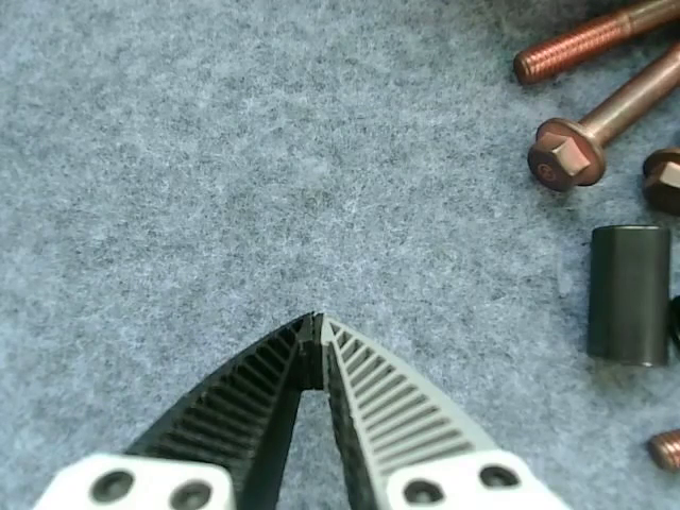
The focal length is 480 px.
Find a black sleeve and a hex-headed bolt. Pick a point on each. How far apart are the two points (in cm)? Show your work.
Black sleeve: at (628, 292), depth ≈ 11.7 cm
Hex-headed bolt: at (568, 153), depth ≈ 12.0 cm
Offset in the image plane ≈ 3.7 cm
Depth offset = 12.0 − 11.7 = 0.3 cm
Distance = √(offset in the image plane² + depth offset²) = √(3.7² + 0.3²) = 3.7 cm
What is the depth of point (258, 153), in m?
0.136
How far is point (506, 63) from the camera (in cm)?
13.6
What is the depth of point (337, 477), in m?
0.131
